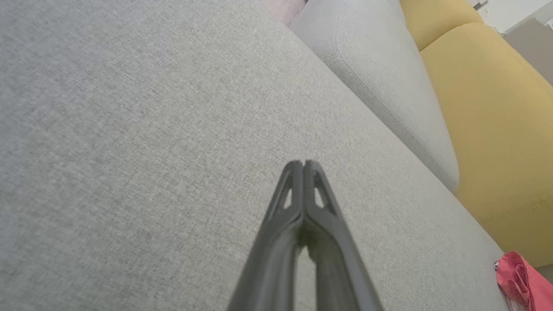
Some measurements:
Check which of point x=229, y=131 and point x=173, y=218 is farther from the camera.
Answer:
point x=229, y=131
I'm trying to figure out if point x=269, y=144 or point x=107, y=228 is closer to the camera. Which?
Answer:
point x=107, y=228
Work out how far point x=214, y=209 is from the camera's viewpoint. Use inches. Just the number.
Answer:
7.0
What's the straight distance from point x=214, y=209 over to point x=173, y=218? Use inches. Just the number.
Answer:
0.9
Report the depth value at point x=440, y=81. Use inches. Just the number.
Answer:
48.4
